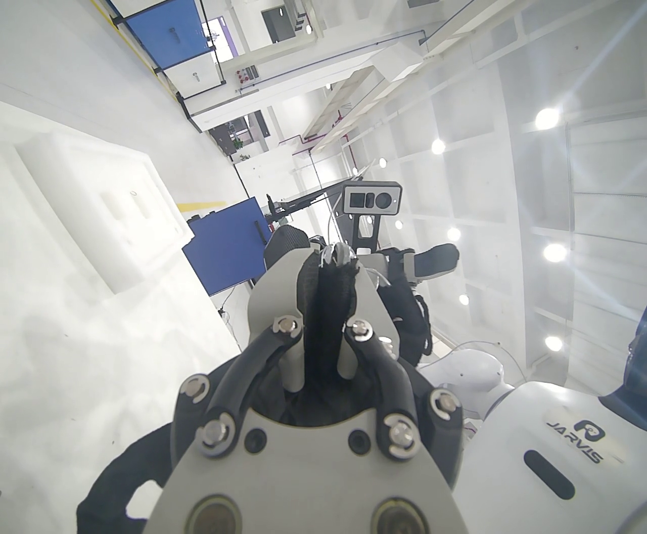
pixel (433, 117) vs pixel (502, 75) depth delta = 121 centimeters.
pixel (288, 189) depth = 668 centimeters.
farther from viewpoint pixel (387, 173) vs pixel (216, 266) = Pixel (387, 173).
